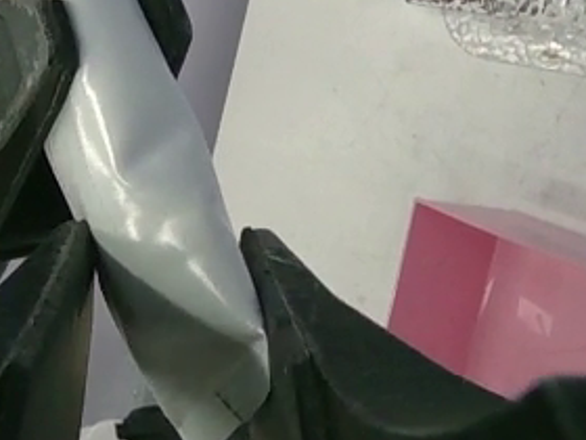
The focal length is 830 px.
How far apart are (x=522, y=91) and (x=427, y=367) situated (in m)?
0.47

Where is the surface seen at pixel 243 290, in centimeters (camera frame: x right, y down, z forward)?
(-0.7, 0.9, 10.8)

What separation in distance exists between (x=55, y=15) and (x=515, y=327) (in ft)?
1.42

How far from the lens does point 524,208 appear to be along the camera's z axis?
20.37 inches

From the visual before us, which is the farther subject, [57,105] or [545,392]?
[57,105]

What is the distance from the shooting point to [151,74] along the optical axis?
0.13 metres

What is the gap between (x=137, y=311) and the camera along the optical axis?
0.426ft

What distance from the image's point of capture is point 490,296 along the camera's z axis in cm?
53.1

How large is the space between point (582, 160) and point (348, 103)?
22.8cm

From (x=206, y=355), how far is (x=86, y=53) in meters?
0.05

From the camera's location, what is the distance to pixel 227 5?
0.88 metres

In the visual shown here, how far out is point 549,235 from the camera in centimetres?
46.1

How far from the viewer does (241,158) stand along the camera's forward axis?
2.666 ft

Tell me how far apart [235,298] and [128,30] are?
5.3 cm

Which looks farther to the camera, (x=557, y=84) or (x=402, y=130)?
(x=402, y=130)

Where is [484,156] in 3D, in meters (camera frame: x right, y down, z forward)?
(0.121, -0.042, 0.547)

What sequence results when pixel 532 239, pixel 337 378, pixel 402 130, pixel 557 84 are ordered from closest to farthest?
pixel 337 378
pixel 532 239
pixel 557 84
pixel 402 130

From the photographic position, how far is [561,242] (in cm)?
44.7

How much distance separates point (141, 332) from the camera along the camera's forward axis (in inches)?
5.15

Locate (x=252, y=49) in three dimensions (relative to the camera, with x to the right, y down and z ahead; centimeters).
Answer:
(-4.1, -17.0, 81.2)

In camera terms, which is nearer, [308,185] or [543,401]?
[543,401]

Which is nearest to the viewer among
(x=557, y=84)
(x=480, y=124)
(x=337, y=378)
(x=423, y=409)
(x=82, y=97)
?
(x=423, y=409)

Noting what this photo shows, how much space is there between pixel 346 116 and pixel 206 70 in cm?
27.3
